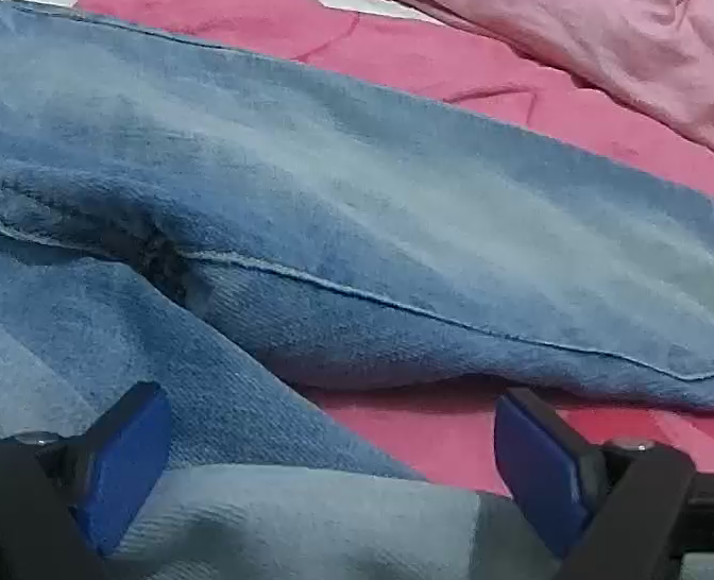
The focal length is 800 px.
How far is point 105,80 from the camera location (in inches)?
10.76

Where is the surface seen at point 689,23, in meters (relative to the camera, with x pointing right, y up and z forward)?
(0.246, 0.190, 0.525)

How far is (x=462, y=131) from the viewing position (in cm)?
36.3

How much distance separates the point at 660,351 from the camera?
26.9 cm

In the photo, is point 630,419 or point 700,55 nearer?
point 630,419

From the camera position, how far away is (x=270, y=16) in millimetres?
431

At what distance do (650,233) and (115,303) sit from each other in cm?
26.6

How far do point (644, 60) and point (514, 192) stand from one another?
255 millimetres

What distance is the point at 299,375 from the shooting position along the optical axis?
0.639ft

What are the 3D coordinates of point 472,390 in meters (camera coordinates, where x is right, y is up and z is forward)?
(0.033, -0.029, 0.223)

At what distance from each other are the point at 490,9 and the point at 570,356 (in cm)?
37.4

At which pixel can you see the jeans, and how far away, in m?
[28, 173], 0.179 m

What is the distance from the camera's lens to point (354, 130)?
0.33m

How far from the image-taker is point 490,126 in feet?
1.22

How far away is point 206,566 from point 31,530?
0.05 metres

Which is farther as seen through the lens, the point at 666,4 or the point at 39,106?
the point at 666,4

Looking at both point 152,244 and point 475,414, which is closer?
point 152,244

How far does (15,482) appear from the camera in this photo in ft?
0.29
